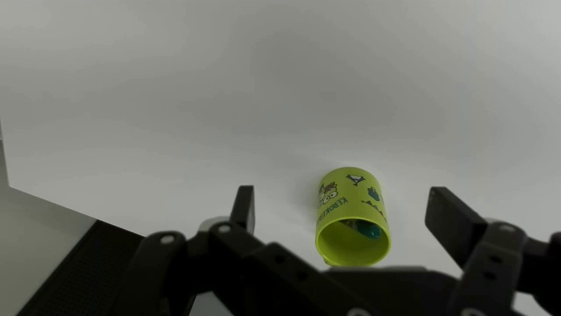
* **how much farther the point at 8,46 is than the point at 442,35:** 70 millimeters.
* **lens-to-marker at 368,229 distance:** 351 millimeters.
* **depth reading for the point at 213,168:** 451 millimeters.
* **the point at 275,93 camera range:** 376 millimeters.
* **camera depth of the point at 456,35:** 317 millimeters.
